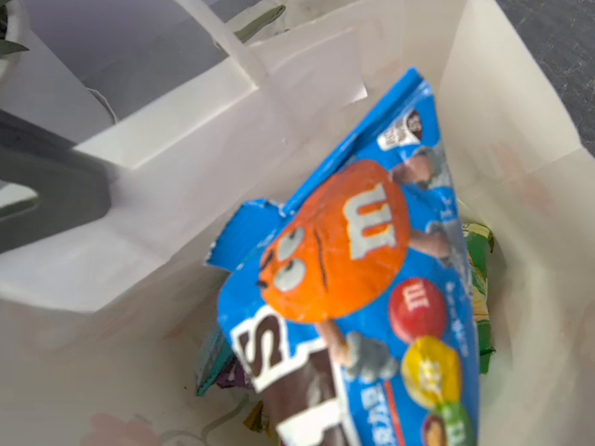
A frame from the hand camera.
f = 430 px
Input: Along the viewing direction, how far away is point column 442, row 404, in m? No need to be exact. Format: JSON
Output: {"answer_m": 0.06}
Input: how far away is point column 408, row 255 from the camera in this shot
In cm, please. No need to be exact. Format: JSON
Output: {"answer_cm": 7}
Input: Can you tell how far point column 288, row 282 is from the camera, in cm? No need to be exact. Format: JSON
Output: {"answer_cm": 8}
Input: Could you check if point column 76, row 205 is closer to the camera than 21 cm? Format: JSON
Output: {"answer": true}
